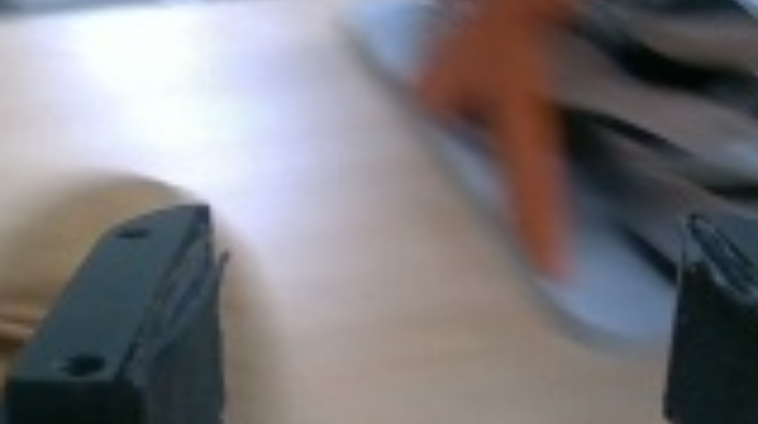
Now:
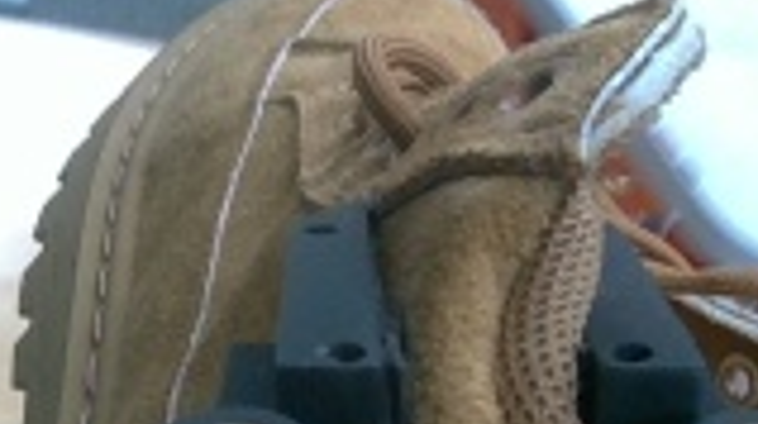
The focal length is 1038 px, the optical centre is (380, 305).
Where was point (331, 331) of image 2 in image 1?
moved
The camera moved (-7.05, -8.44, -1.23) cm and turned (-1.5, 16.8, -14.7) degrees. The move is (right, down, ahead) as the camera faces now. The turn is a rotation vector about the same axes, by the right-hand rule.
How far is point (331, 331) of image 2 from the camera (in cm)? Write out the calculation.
In image 1: it moved, so can't triangulate
Estimated depth: about 8.8 cm
